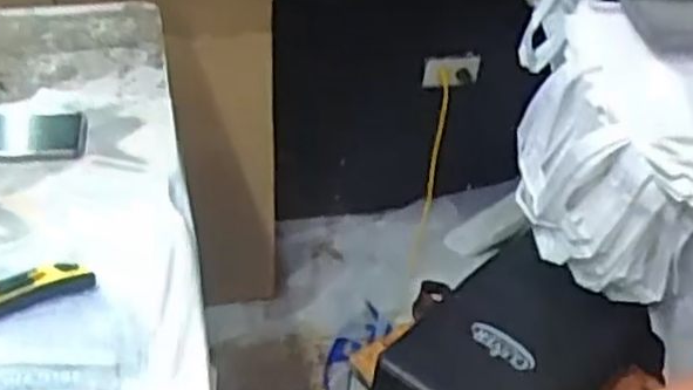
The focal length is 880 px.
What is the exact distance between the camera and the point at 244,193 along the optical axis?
1791 millimetres

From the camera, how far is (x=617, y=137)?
0.99 metres

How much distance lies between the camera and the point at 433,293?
124.5 cm

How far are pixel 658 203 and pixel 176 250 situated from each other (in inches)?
20.47

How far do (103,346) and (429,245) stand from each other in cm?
124.5

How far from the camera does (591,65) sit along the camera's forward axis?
1.06 m

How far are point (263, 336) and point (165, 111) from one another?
0.87 m

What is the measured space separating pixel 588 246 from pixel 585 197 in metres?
0.06

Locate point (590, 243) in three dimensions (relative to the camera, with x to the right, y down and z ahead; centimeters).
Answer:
(28.8, 5.7, 106.0)

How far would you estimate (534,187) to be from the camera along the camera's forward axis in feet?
3.71

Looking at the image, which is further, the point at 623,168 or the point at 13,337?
the point at 623,168

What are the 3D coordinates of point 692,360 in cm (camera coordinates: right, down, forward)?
(39.7, 19.0, 104.0)

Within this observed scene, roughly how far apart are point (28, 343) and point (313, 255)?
1.27 m

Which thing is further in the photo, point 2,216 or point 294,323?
point 294,323

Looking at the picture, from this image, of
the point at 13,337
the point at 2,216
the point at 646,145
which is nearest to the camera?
the point at 13,337

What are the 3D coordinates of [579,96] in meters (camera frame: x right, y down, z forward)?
(0.278, -0.118, 1.065)

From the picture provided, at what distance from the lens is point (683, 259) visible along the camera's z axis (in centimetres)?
100.7

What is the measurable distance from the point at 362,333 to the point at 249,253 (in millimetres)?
286

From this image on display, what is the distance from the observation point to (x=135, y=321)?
74.0cm

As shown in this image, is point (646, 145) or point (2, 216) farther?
point (646, 145)

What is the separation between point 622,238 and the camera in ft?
3.37

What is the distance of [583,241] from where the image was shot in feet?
3.50

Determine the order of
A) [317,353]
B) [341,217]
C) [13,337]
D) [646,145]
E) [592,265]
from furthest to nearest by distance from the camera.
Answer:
[341,217]
[317,353]
[592,265]
[646,145]
[13,337]
